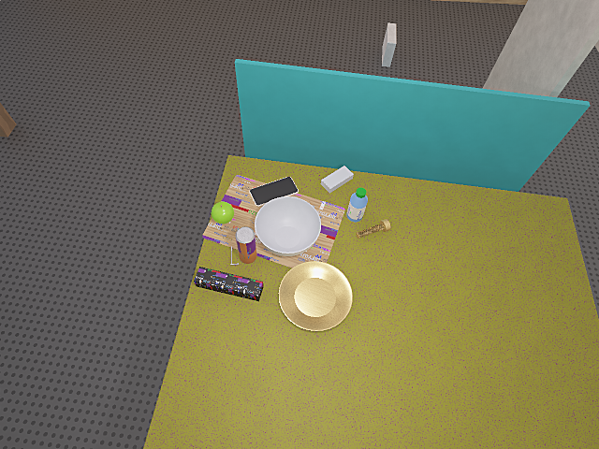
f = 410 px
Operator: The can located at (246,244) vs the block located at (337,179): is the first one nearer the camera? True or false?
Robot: true
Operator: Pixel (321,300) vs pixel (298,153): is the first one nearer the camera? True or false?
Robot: true
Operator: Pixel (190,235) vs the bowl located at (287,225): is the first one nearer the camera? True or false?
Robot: false
